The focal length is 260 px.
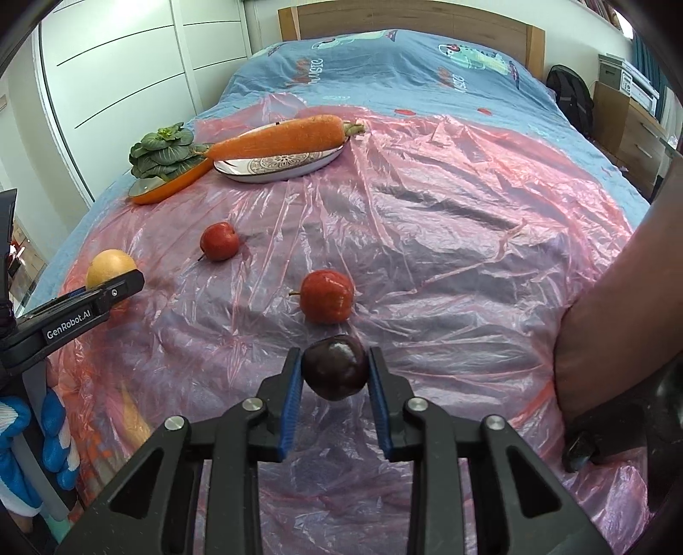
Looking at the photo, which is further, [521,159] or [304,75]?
[304,75]

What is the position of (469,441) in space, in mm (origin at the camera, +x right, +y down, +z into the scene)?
(42, 47, 62)

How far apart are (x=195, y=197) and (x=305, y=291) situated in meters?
0.217

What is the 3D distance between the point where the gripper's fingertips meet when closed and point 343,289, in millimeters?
40

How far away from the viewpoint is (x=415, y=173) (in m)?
0.240

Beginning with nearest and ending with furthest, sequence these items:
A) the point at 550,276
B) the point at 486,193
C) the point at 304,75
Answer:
the point at 550,276 → the point at 486,193 → the point at 304,75

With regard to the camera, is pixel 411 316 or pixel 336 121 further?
pixel 336 121

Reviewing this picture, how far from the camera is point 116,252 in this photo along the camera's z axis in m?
0.164

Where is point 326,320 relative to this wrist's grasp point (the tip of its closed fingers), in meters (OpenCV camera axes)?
(-0.005, -0.017, 0.023)

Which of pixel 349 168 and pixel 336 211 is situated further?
pixel 349 168

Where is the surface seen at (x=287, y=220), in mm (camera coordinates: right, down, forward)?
(-39, -57, 218)

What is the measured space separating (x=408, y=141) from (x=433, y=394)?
31.8 cm

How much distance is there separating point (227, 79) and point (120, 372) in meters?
1.629

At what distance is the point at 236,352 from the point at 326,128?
272 millimetres

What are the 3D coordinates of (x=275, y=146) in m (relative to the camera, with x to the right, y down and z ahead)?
(-0.072, -0.174, 0.289)

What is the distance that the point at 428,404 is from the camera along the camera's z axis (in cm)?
7.6

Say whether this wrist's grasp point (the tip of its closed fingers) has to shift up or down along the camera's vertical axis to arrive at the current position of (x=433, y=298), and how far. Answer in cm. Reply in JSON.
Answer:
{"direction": "up", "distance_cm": 2.9}

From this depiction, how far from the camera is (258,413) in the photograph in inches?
2.89

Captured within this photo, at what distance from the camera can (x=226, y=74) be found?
105.0 cm

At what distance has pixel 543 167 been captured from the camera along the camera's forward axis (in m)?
0.265

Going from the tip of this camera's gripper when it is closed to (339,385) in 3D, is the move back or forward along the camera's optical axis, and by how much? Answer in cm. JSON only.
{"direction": "back", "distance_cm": 2.8}

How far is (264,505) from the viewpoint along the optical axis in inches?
3.76

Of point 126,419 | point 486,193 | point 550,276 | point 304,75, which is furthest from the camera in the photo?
point 304,75

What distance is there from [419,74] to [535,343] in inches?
36.75

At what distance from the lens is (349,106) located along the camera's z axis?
36.4 cm

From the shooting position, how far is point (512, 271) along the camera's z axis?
154 millimetres

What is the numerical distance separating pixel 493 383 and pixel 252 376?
5.43 inches
